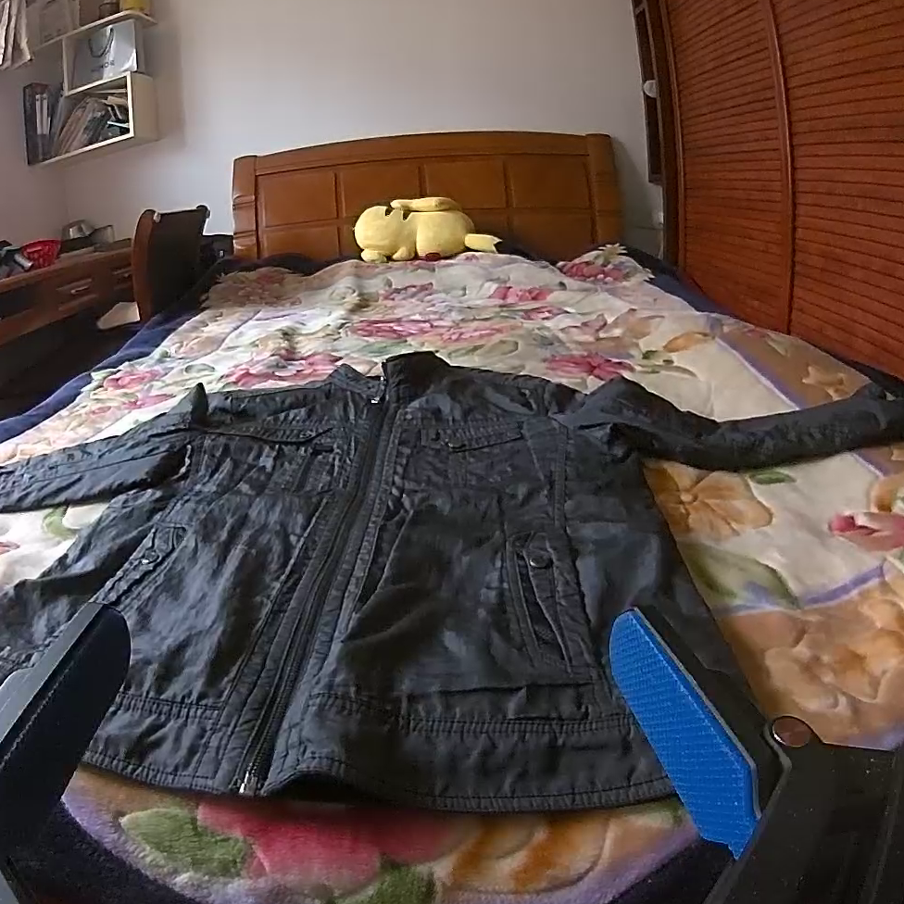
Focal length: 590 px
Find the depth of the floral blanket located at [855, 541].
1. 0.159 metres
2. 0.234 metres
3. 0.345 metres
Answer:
3. 0.345 metres
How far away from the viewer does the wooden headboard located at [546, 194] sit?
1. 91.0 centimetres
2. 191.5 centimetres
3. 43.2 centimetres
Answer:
2. 191.5 centimetres
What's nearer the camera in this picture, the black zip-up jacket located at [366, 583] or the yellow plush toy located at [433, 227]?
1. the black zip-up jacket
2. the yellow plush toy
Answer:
1. the black zip-up jacket
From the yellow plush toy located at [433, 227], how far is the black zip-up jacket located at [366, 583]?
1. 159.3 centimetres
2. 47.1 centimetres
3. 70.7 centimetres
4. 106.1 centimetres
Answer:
1. 159.3 centimetres
